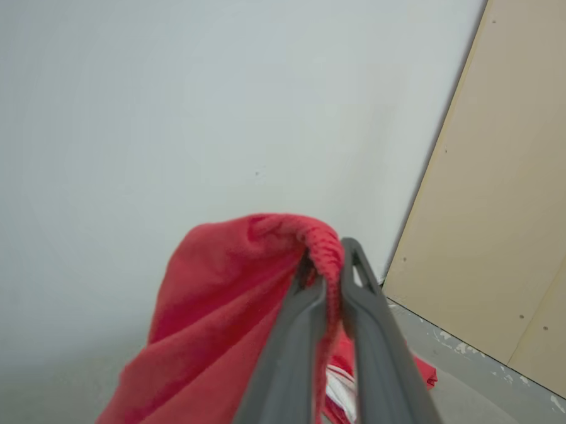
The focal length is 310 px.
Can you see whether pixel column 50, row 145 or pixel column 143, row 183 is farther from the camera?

pixel column 143, row 183

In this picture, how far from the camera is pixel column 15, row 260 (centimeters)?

44.4 centimetres

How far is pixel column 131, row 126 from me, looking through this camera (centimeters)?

47.8 centimetres

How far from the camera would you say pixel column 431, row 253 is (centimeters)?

120.1 centimetres

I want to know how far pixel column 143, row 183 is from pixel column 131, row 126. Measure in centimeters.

9.0 centimetres

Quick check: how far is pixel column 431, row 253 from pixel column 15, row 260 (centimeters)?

121.7 centimetres

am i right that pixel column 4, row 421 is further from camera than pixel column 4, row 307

no

